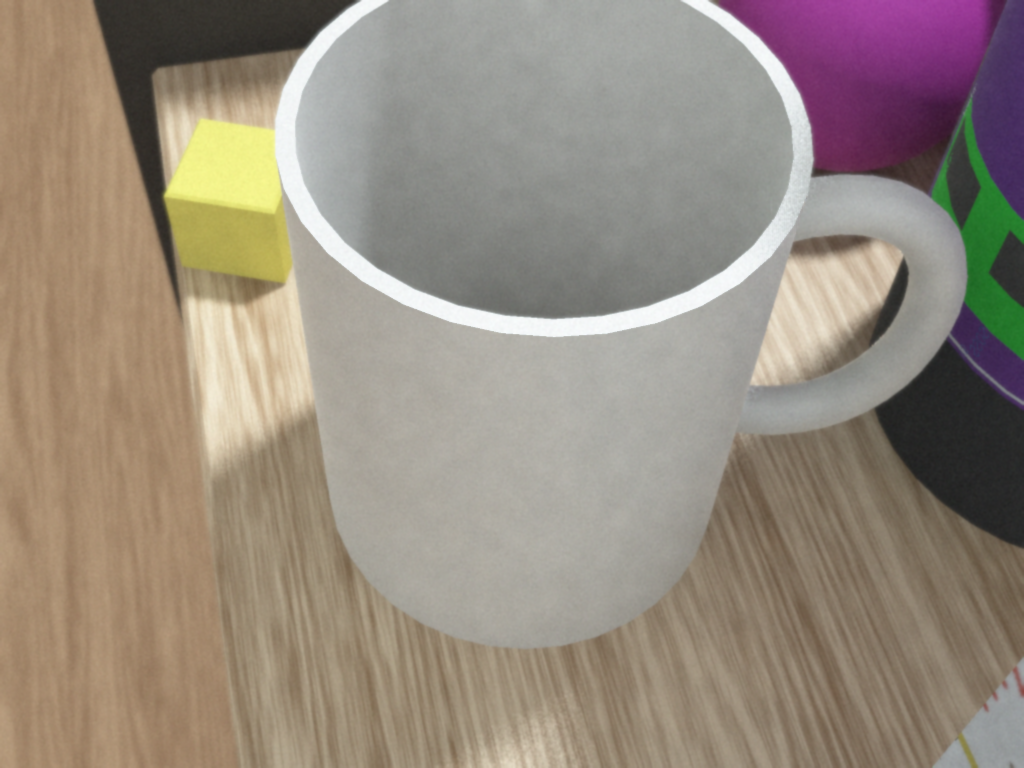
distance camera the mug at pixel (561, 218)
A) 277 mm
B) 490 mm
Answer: A) 277 mm
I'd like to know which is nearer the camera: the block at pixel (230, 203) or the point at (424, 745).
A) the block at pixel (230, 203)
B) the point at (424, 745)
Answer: B) the point at (424, 745)
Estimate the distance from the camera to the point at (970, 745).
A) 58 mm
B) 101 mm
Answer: B) 101 mm
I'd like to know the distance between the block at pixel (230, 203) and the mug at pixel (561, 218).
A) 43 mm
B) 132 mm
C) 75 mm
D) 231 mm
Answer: C) 75 mm
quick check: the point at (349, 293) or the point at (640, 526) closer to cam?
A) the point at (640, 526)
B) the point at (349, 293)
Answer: B) the point at (349, 293)
